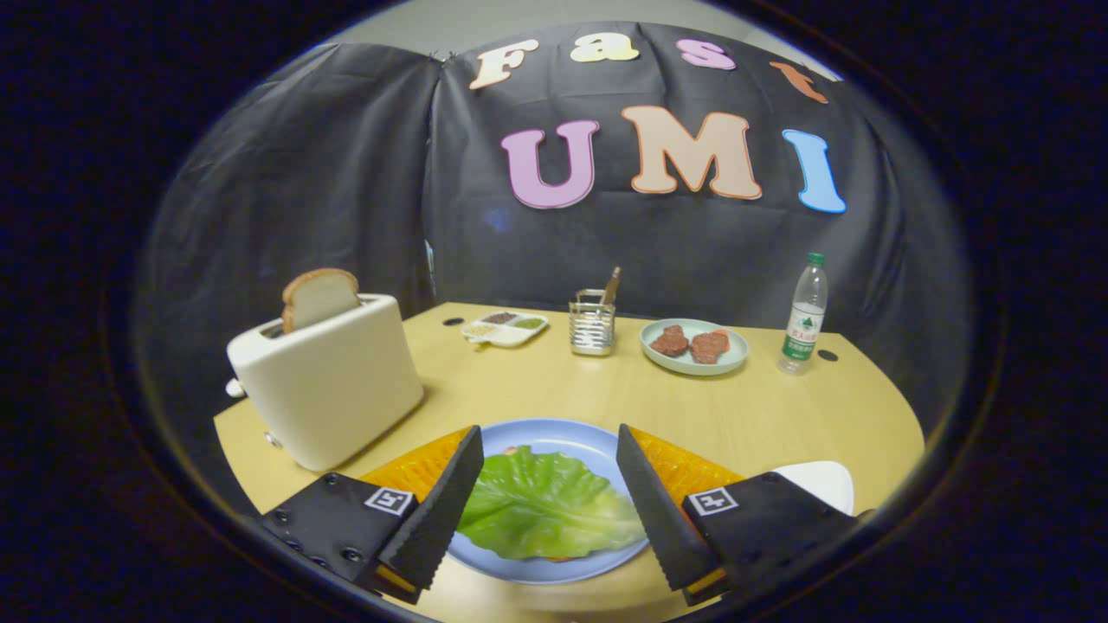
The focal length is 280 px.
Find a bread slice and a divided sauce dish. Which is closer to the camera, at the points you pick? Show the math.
Bread slice: at (319, 298), depth ≈ 20.6 cm
Divided sauce dish: at (505, 329), depth ≈ 57.7 cm
Comparison: 20.6 < 57.7
Answer: bread slice
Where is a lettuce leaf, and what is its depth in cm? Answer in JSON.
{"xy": [542, 506], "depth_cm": 18.6}
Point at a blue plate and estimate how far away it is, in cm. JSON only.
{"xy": [554, 433], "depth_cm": 27.7}
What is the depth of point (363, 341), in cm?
24.2
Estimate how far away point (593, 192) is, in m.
0.705
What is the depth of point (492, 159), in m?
0.754
